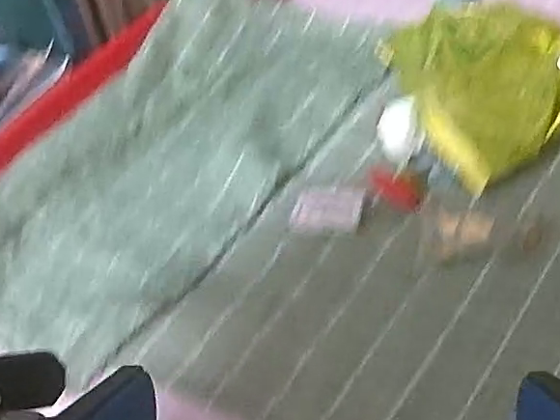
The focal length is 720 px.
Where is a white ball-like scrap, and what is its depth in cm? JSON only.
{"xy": [401, 126], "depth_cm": 43.2}
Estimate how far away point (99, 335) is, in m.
0.409
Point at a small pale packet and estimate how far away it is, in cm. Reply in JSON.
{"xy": [327, 210], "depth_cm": 43.7}
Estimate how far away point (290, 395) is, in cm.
35.6
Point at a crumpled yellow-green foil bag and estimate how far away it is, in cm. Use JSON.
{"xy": [488, 83], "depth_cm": 43.0}
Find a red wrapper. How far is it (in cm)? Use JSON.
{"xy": [395, 189], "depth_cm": 43.6}
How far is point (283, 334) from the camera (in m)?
0.384
